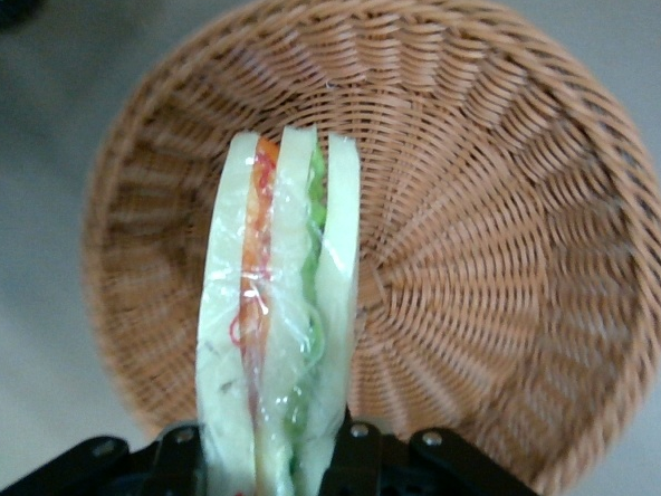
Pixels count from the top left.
Looking through the camera, the sandwich located at (281, 328) is about 113 mm away.
In the depth comparison of the spot at pixel (504, 402) and the spot at pixel (25, 343), the closer one is the spot at pixel (504, 402).
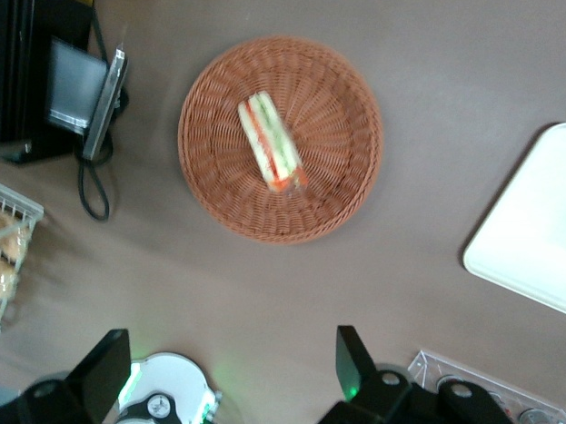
Looking through the camera, the sandwich located at (273, 146) is about 458 mm away.
